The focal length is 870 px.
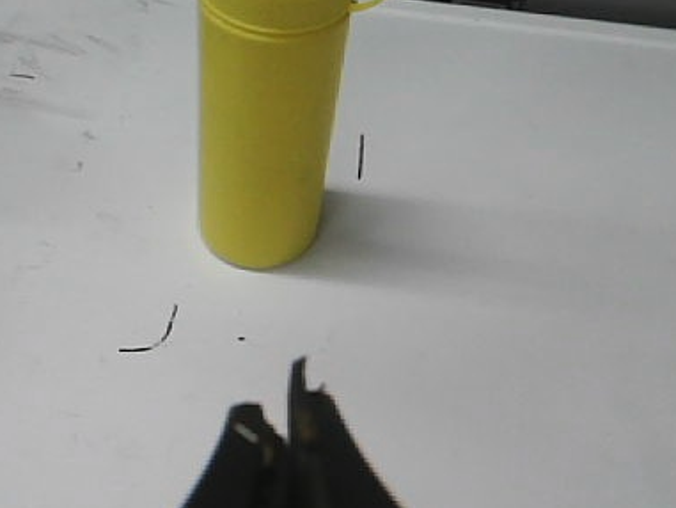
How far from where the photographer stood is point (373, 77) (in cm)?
54.9

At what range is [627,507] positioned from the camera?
0.378 m

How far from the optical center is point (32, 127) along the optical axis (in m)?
0.483

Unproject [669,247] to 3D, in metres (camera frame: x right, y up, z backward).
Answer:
(0.175, 0.004, -0.482)

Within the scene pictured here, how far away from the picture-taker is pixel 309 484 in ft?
0.296

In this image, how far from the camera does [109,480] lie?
1.164 ft

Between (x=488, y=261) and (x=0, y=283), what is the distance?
0.245m

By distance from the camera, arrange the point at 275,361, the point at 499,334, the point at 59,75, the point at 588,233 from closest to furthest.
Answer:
the point at 275,361 < the point at 499,334 < the point at 588,233 < the point at 59,75

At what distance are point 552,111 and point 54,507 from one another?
1.209ft

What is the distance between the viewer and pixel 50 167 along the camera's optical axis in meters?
0.464

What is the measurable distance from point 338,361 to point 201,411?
0.068m

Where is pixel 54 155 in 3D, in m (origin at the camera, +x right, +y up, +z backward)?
(-0.156, 0.054, -0.470)

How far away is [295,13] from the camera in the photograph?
32.5 centimetres

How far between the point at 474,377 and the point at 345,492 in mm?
331

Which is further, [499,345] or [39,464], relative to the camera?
[499,345]

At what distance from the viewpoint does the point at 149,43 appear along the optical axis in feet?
1.787

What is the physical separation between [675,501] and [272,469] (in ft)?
1.100

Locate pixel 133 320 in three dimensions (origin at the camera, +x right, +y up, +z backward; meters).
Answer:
(-0.096, -0.031, -0.407)

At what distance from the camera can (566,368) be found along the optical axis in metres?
0.421

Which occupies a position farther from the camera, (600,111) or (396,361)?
(600,111)

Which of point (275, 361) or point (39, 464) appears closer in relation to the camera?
point (39, 464)

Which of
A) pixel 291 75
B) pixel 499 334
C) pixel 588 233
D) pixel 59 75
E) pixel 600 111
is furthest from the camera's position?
pixel 600 111

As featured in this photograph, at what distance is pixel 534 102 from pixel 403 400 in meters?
0.238
